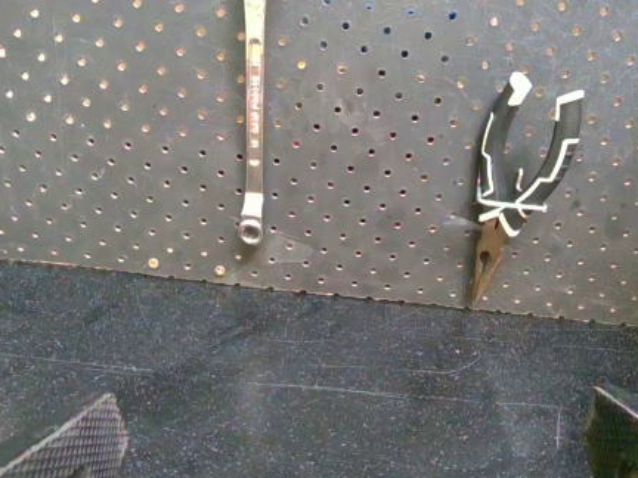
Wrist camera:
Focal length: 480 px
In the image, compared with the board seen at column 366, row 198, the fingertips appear lower.
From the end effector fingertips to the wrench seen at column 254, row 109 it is 0.254 m.
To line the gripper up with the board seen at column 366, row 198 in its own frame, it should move 0.002 m to the right and 0.052 m down.
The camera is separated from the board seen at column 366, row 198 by 0.347 m.
